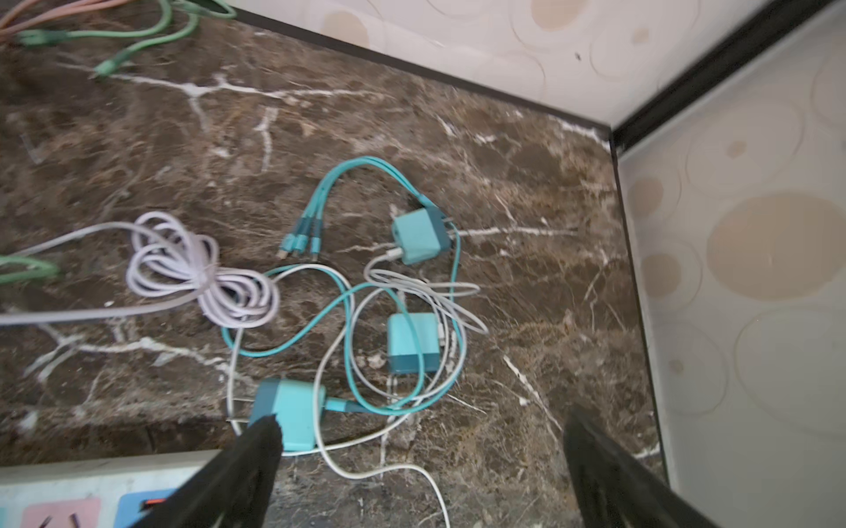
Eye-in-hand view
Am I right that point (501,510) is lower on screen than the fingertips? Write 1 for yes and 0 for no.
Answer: 1.
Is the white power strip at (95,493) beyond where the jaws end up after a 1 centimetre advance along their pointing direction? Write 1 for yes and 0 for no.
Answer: 1
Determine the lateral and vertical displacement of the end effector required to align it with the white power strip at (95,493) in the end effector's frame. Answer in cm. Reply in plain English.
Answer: The sideways and vertical offset from the gripper's axis to the white power strip at (95,493) is 18.3 centimetres to the left and 9.4 centimetres down.
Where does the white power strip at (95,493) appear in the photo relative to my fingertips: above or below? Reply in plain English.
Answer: The white power strip at (95,493) appears below the fingertips in the photo.
